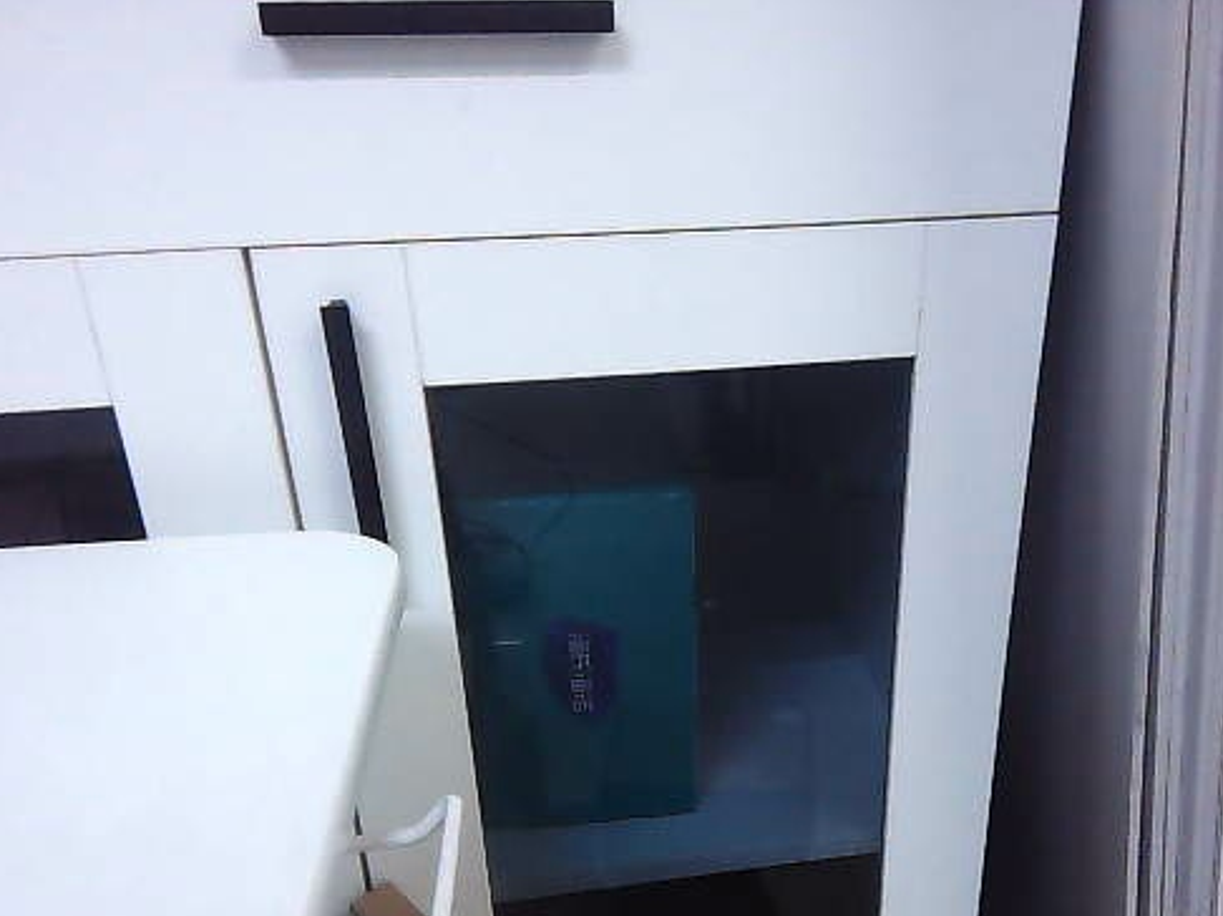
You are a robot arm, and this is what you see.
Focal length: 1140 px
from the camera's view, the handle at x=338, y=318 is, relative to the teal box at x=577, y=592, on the left.
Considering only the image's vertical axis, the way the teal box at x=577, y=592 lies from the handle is down.
